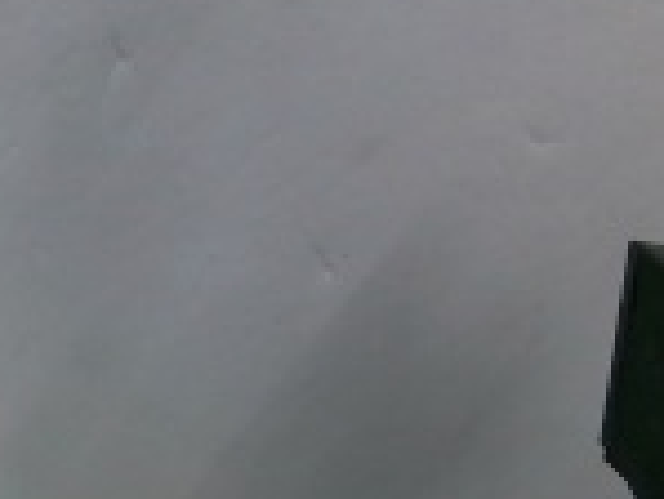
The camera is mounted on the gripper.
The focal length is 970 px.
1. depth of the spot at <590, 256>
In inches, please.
It's 5.9 inches away.
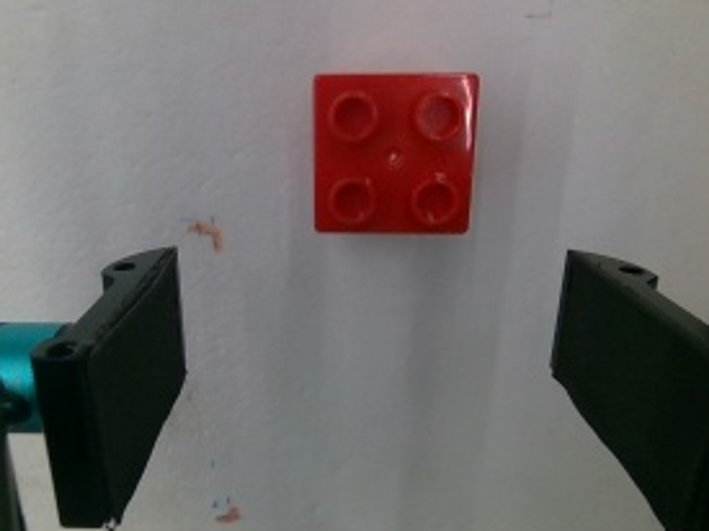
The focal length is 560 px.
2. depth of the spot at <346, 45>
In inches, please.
It's 5.6 inches away.
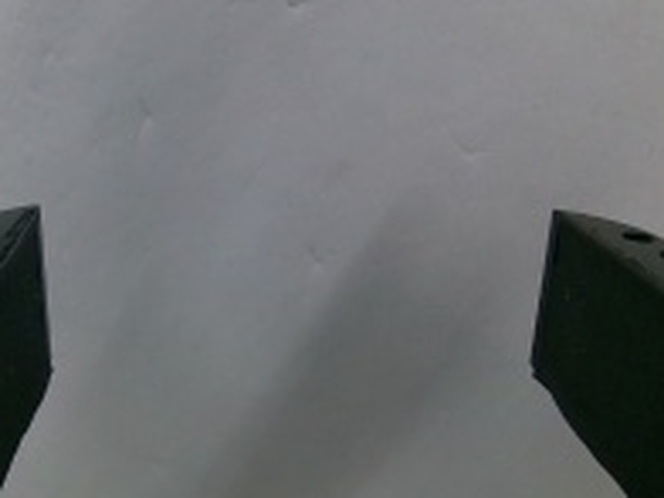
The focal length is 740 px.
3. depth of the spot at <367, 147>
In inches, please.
It's 5.8 inches away.
